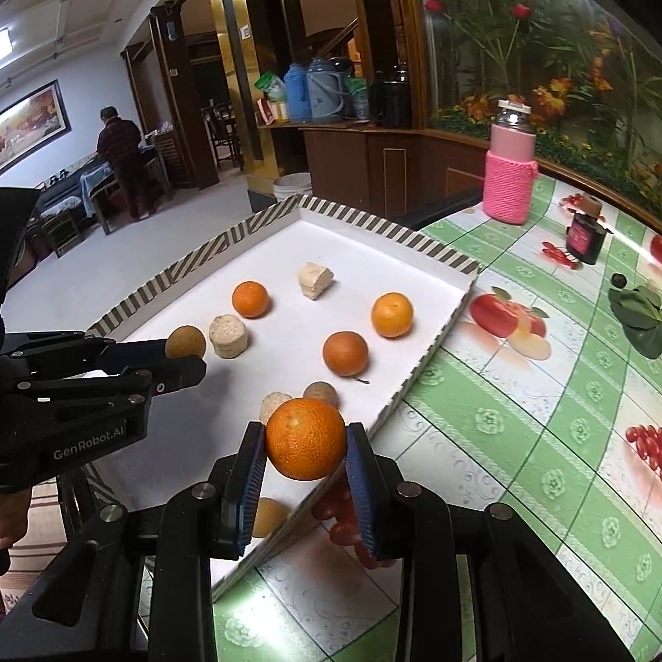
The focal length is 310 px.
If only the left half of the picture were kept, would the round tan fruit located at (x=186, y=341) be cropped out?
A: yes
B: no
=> B: no
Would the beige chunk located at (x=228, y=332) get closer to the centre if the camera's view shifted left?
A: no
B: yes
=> B: yes
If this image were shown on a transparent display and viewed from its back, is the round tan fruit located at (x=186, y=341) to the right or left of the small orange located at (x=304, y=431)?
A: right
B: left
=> A: right
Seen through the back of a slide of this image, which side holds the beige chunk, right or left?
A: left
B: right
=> B: right
